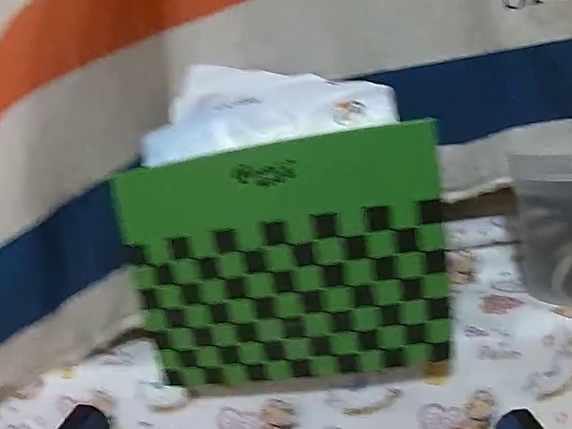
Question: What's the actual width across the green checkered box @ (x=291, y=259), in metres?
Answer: approximately 0.170 m

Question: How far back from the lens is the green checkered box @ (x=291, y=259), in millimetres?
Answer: approximately 234 mm

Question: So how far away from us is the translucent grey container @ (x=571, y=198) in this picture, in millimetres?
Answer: approximately 251 mm

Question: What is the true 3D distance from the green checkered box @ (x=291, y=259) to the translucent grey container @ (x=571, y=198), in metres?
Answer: approximately 0.183 m

